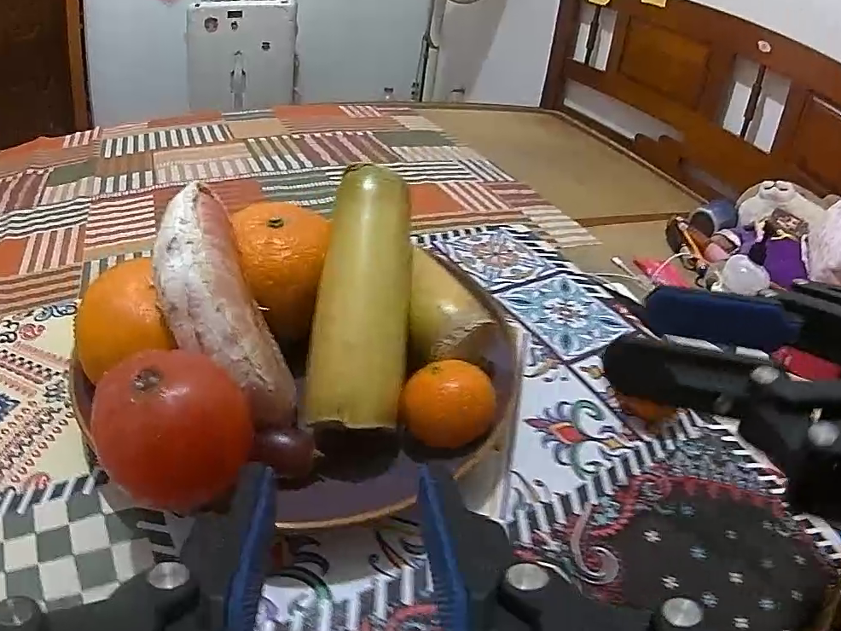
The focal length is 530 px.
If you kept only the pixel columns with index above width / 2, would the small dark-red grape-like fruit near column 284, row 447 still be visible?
No.

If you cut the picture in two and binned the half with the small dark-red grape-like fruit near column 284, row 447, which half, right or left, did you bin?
Left.

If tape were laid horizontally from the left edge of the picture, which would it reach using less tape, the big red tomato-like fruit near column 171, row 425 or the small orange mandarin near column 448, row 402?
The big red tomato-like fruit.

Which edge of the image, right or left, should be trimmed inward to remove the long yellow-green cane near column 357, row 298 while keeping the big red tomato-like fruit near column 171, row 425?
Right.

